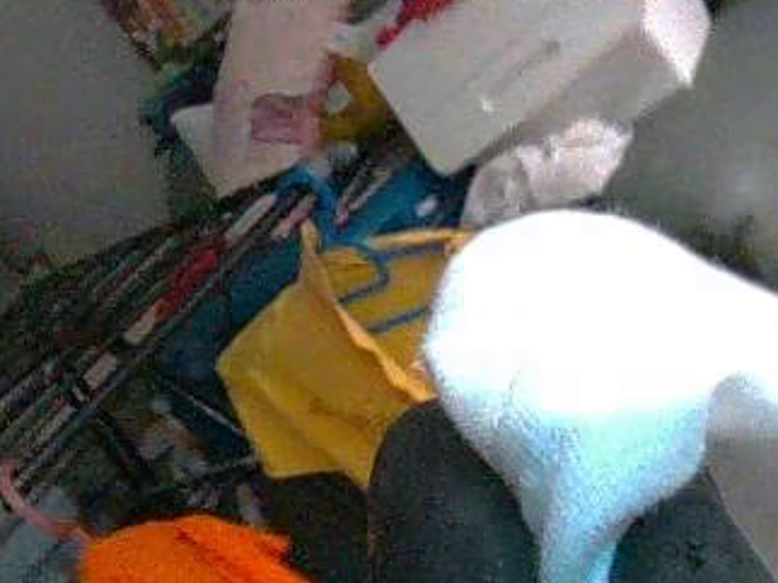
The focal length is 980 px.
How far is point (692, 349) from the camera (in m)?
0.075
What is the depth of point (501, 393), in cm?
7.3
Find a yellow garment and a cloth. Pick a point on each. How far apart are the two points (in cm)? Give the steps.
Yellow garment: pixel (322, 385), depth ≈ 99.5 cm
Cloth: pixel (605, 366), depth ≈ 7.2 cm
Offset across the image ≈ 16.3 cm
Depth offset = 99.5 − 7.2 = 92.3 cm
Total distance = √(offset across the image² + depth offset²) = √(16.3² + 92.3²) = 93.7 cm
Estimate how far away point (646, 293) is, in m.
0.080
